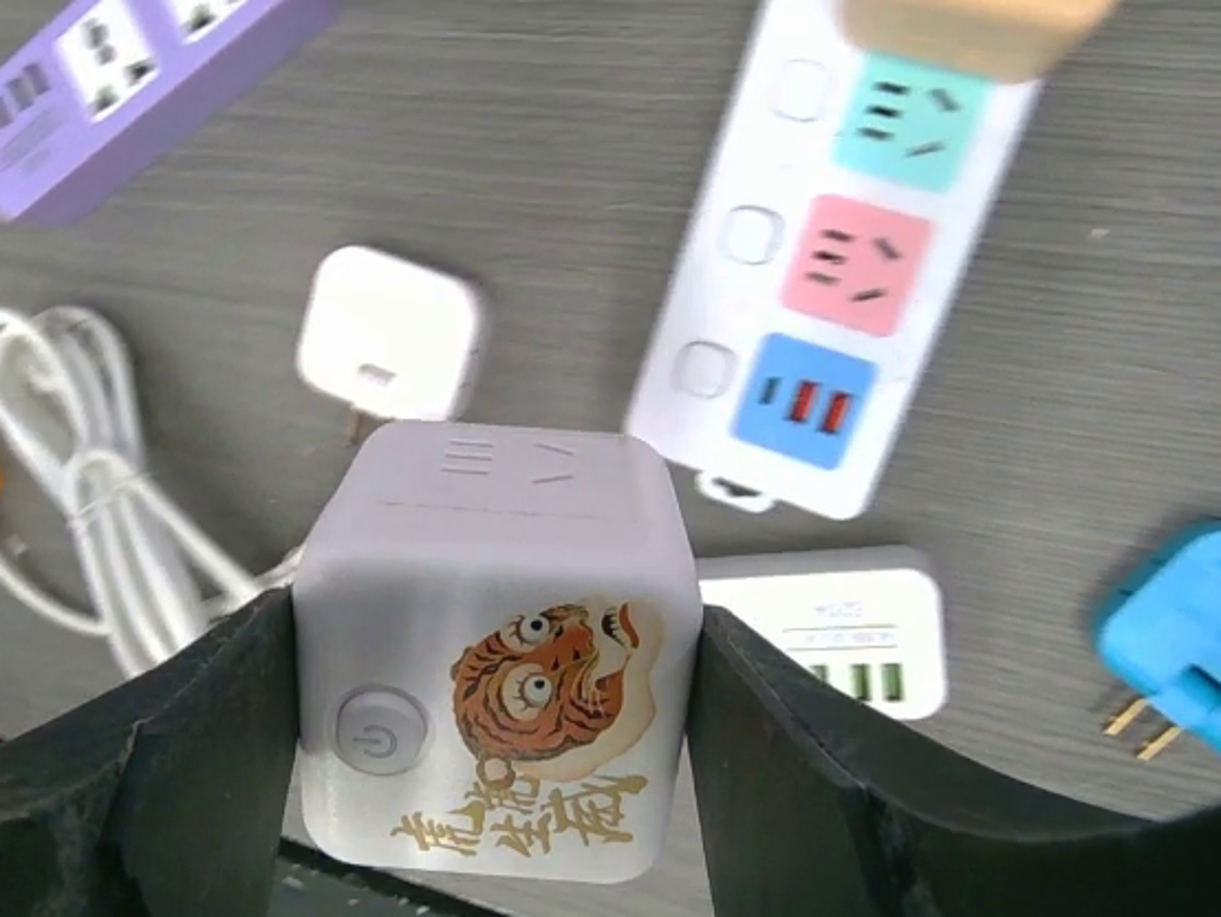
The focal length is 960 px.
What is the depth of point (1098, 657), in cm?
30.2
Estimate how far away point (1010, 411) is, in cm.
29.7
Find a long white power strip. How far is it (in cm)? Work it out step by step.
Location: (862, 157)
Edges: (697, 207), (946, 310)
Size in the image = √((946 - 697)² + (310 - 207)²) = 269 px
Real size ≈ 7.8 cm
Depth = focal length · real size / size in the image = 960 · 7.8 / 269 = 27.8 cm
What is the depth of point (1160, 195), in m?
0.274
